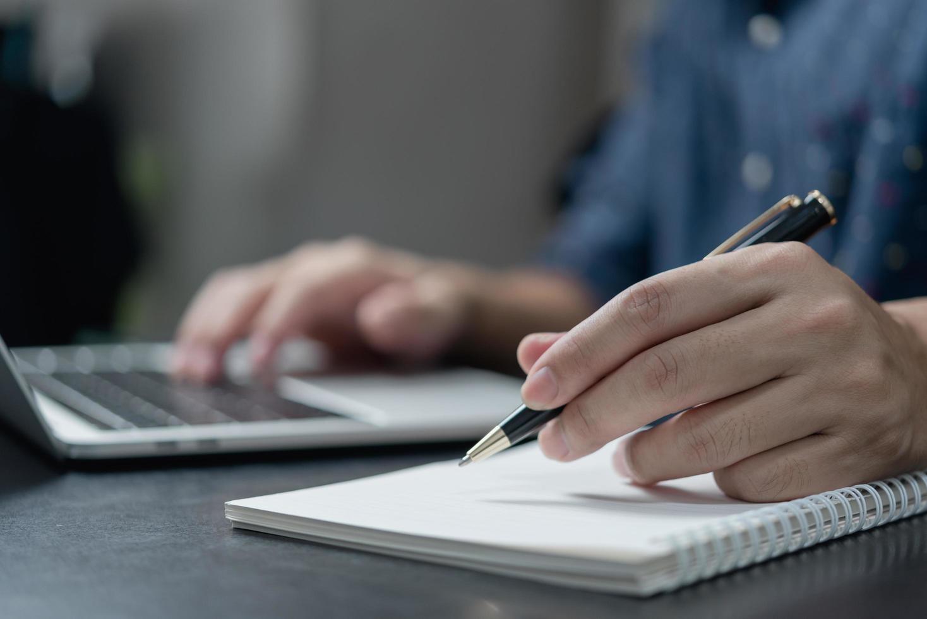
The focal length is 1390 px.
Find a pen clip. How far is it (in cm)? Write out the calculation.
Position in the image: (758, 224)
Endpoints: (705, 259), (797, 196)
Size in pixels = √((797 − 705)² + (259 − 196)²) = 112 px
True size ≈ 3.4 cm
Distance = focal length × true size ÷ size in pixels = 1390 × 3.4 ÷ 112 = 42.2 cm
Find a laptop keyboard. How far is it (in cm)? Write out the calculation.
Position in the image: (163, 400)
Endpoints: (27, 380), (338, 416)
Size in pixels = √((338 − 27)² + (416 − 380)²) = 313 px
True size ≈ 12.6 cm
Distance = focal length × true size ÷ size in pixels = 1390 × 12.6 ÷ 313 = 56.0 cm
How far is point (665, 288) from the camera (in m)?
0.386
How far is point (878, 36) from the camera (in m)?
0.633
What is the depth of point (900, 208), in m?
0.628
